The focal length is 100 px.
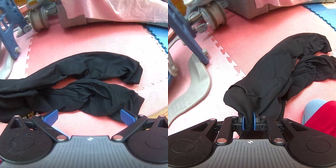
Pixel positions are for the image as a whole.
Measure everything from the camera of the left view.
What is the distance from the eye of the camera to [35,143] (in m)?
0.045

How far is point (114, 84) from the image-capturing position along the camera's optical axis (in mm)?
378

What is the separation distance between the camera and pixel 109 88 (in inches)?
13.99

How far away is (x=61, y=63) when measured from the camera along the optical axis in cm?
44.5

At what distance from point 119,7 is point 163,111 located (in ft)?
2.100

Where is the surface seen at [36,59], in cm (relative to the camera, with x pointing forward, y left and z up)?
(51.4, 28.2, 14.9)

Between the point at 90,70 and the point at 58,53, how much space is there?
22.2 centimetres

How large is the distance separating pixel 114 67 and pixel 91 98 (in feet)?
0.548

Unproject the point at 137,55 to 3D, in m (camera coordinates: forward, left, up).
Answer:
(0.472, -0.296, 0.163)

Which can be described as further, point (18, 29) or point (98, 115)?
point (18, 29)

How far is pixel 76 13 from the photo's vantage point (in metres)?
0.451

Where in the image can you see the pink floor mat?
(91, 38)

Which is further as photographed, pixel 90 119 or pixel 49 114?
pixel 90 119

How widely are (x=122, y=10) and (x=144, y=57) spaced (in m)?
0.344

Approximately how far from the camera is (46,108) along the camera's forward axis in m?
0.373

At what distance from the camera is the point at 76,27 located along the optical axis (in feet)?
2.007

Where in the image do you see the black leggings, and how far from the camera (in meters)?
(91,95), 0.383 meters

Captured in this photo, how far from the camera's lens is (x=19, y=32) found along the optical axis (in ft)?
2.149

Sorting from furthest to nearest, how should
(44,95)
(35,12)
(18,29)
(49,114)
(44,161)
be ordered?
(18,29), (35,12), (44,95), (49,114), (44,161)
